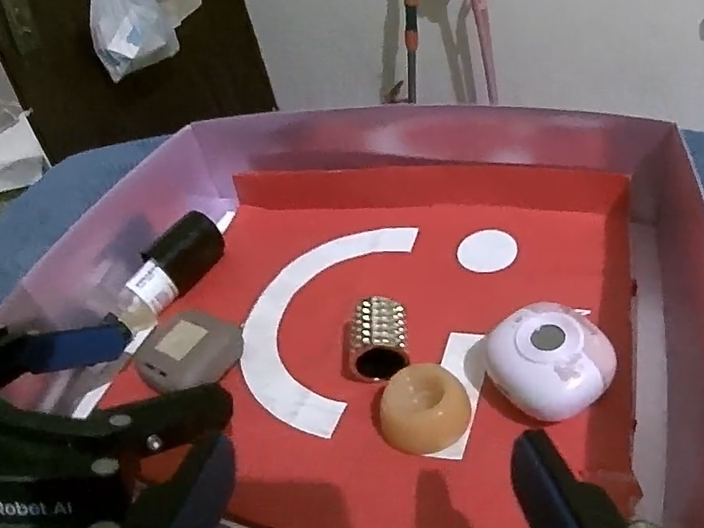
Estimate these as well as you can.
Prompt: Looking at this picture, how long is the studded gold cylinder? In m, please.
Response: 0.04 m

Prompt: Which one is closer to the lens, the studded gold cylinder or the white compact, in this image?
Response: the white compact

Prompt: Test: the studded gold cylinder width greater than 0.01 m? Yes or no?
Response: yes

